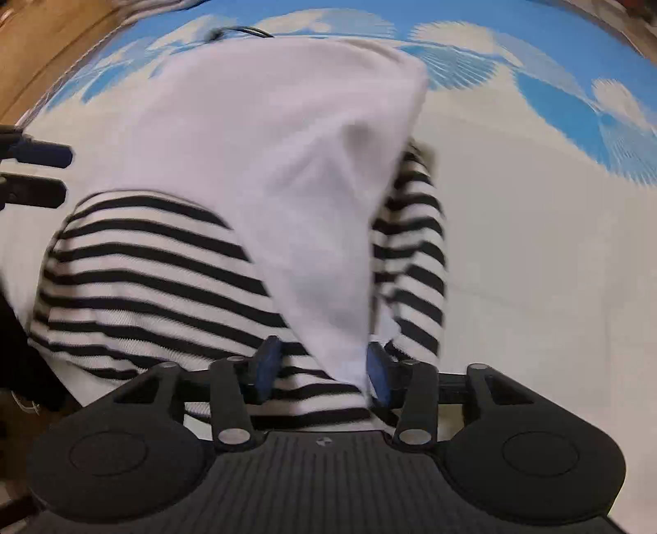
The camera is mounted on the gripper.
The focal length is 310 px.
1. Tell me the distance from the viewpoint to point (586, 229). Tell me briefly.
Looks like 7.4 inches.
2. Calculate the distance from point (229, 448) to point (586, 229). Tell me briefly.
~11.2 inches
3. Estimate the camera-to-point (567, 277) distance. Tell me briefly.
Somewhere near 7.0 inches.
